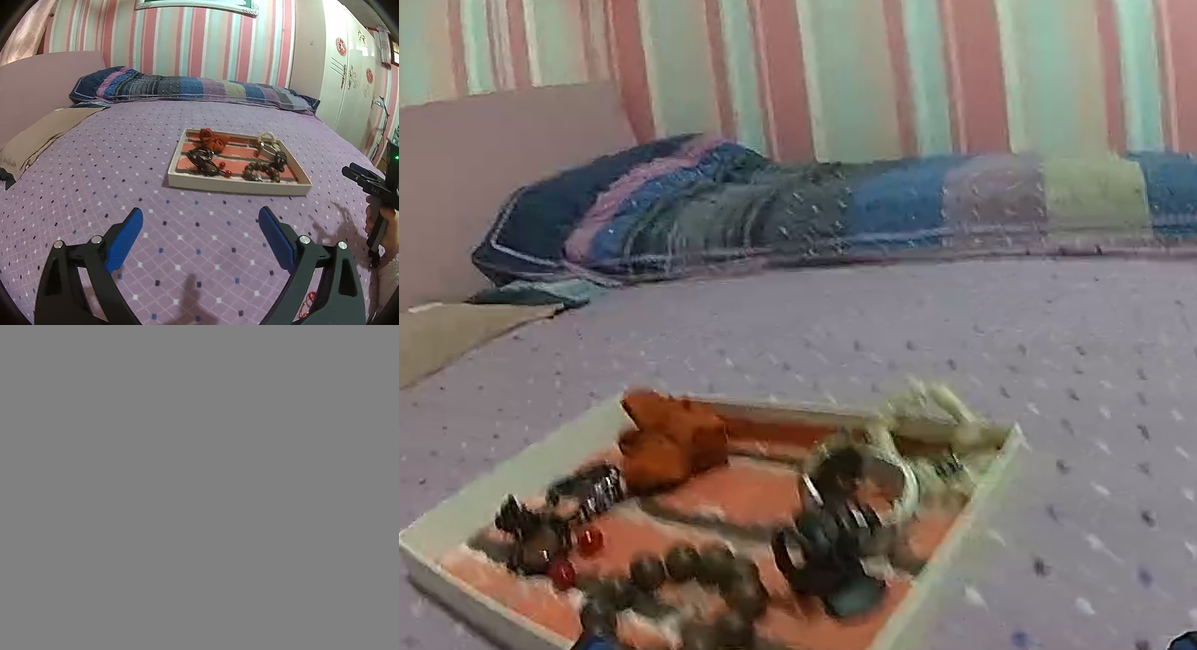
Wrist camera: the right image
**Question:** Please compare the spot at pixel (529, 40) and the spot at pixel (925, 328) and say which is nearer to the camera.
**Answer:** the spot at pixel (925, 328)

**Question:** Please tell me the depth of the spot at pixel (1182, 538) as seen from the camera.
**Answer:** roughly 28 centimeters

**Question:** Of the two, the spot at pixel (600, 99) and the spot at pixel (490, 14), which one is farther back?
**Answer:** the spot at pixel (600, 99)

